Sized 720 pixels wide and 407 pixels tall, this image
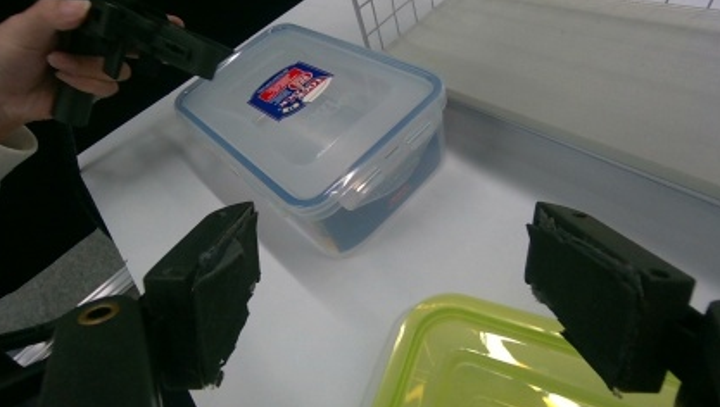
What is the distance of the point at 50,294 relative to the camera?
3.998 feet

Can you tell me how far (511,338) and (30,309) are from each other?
156.7 centimetres

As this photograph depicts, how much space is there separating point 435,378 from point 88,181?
1.301ft

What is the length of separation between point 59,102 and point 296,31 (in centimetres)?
19.5

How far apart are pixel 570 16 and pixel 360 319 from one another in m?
0.299

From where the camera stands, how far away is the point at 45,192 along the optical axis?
3.278 ft

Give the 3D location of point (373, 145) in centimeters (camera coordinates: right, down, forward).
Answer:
(0.8, -3.2, 20.7)

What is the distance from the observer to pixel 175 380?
6.8cm

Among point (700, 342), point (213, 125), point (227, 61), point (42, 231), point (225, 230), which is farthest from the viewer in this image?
point (42, 231)

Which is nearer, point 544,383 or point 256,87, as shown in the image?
point 544,383

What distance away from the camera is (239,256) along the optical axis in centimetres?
8.2

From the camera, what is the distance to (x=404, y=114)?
216 millimetres

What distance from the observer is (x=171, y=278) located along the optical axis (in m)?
0.064

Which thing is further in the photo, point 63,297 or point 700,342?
point 63,297

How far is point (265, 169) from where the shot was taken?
0.218 m

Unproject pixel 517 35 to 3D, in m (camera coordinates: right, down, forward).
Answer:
(0.133, -0.143, 0.315)

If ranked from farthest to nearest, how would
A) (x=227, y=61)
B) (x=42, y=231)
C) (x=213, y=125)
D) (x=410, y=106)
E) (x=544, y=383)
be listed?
(x=42, y=231)
(x=227, y=61)
(x=213, y=125)
(x=410, y=106)
(x=544, y=383)

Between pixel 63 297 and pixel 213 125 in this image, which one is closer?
pixel 213 125

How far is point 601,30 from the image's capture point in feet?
0.951

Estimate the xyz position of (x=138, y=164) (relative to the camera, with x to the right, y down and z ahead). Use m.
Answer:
(-0.222, -0.039, 0.375)

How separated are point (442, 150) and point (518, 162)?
0.052 meters

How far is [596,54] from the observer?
0.277 meters

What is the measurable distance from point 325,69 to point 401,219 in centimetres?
11.6
